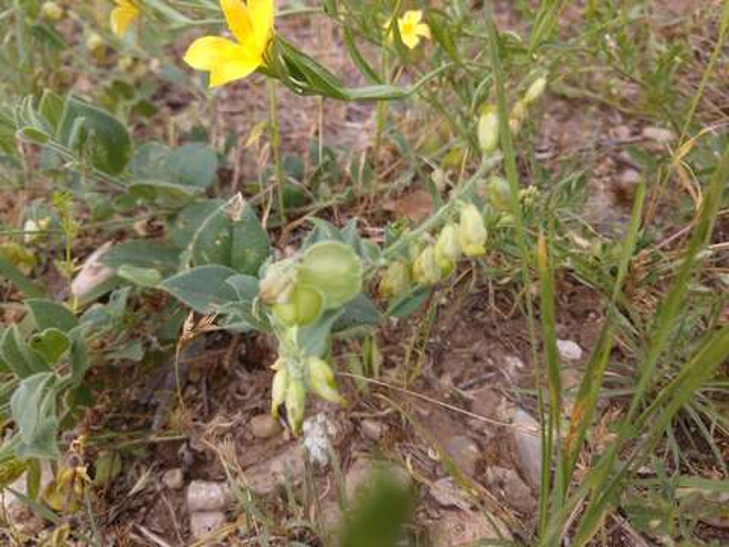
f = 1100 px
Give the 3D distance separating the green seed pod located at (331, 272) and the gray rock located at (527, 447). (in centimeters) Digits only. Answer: 12.8
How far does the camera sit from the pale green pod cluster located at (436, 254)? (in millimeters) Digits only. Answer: 382
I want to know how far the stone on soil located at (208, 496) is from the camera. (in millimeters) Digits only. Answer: 441
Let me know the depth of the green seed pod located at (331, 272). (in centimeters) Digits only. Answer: 36.1
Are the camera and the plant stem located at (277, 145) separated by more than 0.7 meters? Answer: no
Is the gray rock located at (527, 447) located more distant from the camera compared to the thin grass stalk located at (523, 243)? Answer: yes
